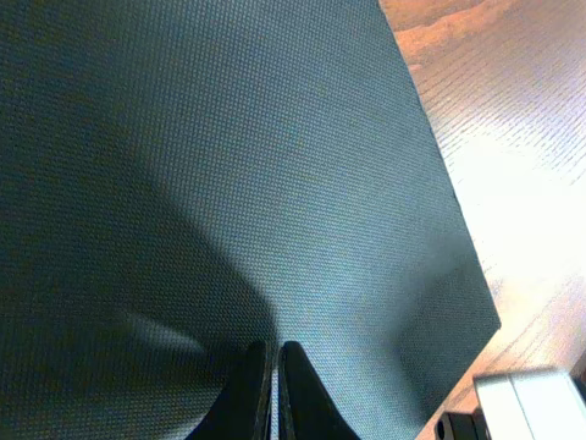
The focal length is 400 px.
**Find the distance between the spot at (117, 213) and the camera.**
Around 3.6 in

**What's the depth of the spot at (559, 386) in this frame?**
Around 4.1 in

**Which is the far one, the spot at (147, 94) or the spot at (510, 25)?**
The spot at (510, 25)

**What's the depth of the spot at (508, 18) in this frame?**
Around 11.3 in

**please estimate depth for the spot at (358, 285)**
Around 5.1 in

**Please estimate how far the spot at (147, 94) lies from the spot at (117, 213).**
Around 1.2 in

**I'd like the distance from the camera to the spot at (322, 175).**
Around 4.9 in

